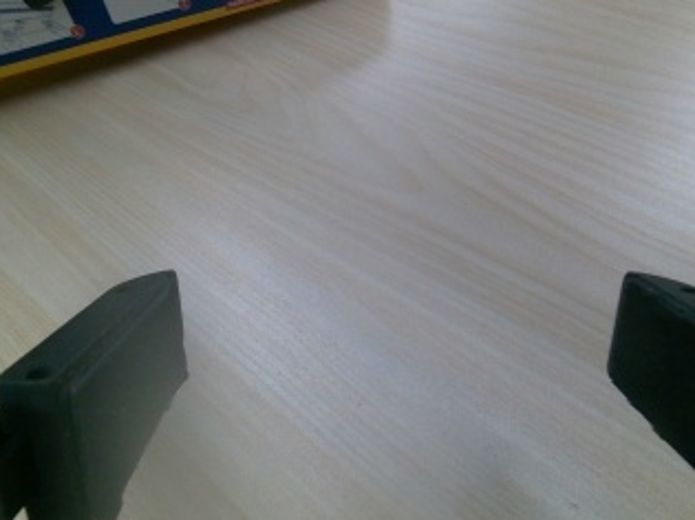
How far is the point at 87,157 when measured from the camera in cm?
21.6

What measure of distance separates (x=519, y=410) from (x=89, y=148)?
0.688ft

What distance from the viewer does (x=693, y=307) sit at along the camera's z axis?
0.249 ft

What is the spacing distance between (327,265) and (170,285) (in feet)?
0.305

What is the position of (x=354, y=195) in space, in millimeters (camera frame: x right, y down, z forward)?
(3, -27, 197)

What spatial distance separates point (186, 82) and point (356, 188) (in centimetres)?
11.3

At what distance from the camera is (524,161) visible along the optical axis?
8.02 inches

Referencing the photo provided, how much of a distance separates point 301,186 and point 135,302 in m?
0.127

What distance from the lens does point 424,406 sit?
0.149 meters

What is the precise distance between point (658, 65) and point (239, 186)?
214 mm

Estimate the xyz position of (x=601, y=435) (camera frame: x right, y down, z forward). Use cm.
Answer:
(7.6, 5.2, 14.2)

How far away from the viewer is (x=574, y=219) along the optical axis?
186 mm

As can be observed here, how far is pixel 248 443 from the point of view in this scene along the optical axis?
14.4 centimetres

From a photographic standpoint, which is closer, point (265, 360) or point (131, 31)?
point (265, 360)

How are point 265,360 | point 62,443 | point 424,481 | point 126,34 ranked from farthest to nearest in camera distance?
point 126,34, point 265,360, point 424,481, point 62,443

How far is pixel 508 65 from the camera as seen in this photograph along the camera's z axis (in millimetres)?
240

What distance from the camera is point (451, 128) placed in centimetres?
21.6

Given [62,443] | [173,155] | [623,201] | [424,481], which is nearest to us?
[62,443]

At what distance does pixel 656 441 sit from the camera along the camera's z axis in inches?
5.52

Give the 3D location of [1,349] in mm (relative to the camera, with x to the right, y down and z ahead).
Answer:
(-119, 31, 165)

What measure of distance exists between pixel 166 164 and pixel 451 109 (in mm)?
132

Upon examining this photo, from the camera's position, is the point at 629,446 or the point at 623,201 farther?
the point at 623,201

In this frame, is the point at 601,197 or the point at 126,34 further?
the point at 126,34
